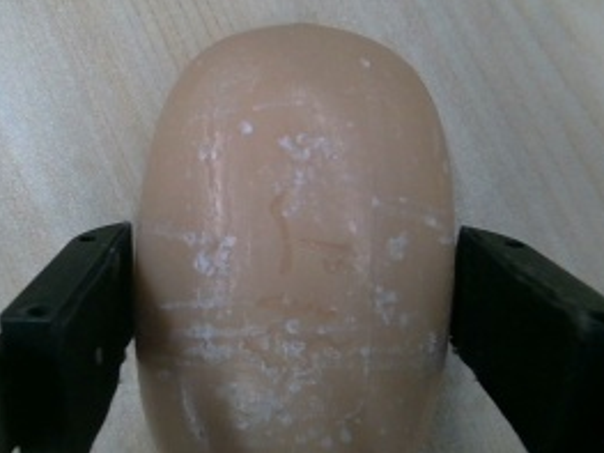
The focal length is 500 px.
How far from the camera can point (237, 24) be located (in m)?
0.106

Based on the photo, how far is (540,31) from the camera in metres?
0.113

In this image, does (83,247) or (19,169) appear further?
(19,169)

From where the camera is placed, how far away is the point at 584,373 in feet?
0.222

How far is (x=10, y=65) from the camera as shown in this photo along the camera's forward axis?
100 mm

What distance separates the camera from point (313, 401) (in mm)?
73

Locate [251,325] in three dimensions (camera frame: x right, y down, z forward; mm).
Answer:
(-7, 14, 72)

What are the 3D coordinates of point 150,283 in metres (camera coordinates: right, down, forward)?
(-0.024, 0.009, 0.076)

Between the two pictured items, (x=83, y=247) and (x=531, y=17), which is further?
(x=531, y=17)

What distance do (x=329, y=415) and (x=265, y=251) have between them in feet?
0.084

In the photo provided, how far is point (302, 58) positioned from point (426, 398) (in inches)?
2.27

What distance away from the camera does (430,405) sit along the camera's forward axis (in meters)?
0.086

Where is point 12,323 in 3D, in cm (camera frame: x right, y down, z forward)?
(-3.6, 1.2, 5.9)

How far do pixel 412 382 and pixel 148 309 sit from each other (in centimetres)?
4.3

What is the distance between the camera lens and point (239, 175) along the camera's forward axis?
7.3cm

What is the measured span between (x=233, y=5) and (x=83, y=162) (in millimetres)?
47

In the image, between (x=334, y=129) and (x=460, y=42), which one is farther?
(x=460, y=42)

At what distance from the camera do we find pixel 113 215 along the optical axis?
10.4 centimetres

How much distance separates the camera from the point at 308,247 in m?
0.073

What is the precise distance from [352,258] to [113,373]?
4.2cm
